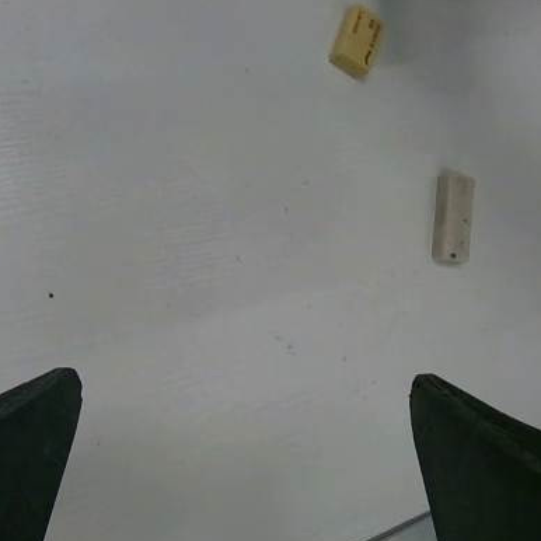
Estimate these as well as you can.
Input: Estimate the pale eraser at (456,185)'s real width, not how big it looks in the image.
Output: I'd put it at 0.9 in.
